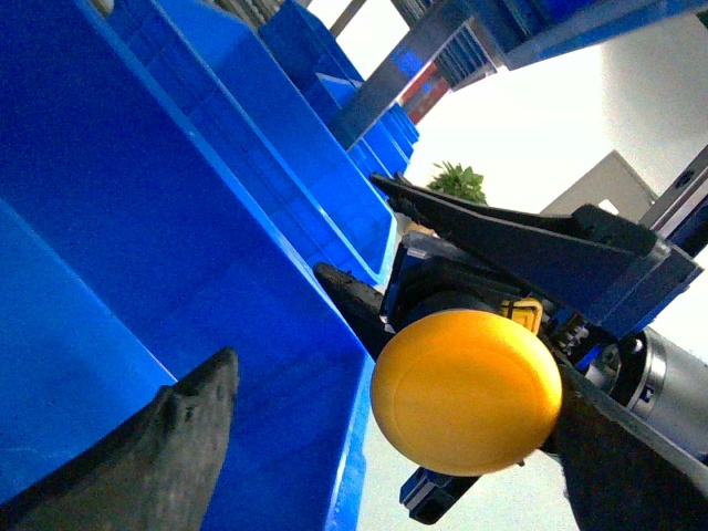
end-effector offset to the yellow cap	right 1.6cm, down 0.2cm, back 0.5cm
